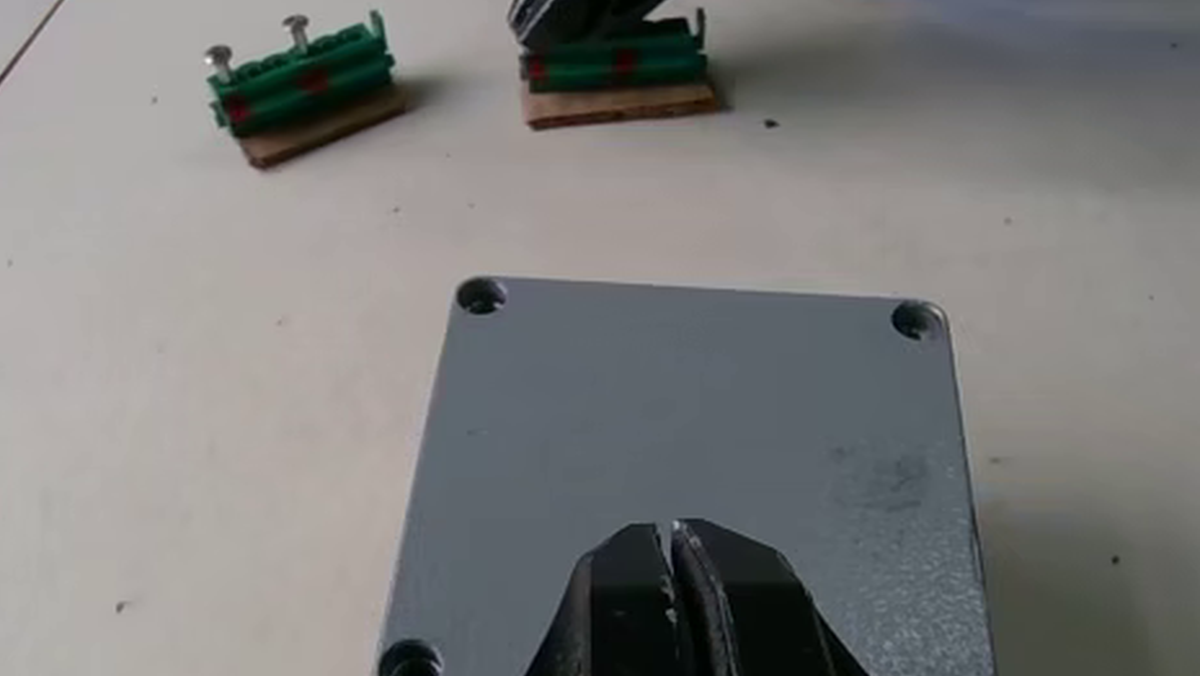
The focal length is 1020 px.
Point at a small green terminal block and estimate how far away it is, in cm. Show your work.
Location: (659, 52)
Edges: (525, 81), (702, 45)
Apparent size = √((702 - 525)² + (81 - 45)²) = 181 px
Actual size ≈ 4.7 cm
Depth = focal length × actual size / apparent size = 1020 × 4.7 / 181 = 26.5 cm
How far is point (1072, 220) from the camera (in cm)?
24.2
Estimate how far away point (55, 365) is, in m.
0.23
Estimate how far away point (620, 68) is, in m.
0.26
